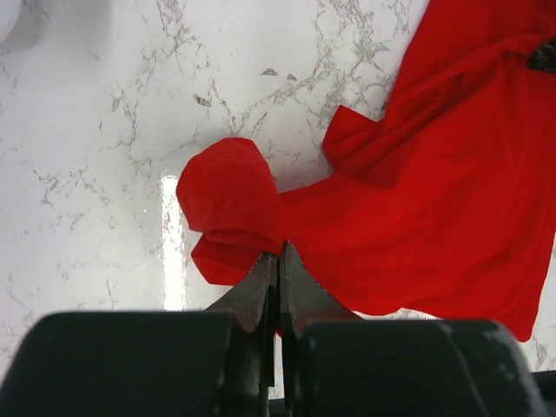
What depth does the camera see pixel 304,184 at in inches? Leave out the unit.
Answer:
12.4
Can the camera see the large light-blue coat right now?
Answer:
No
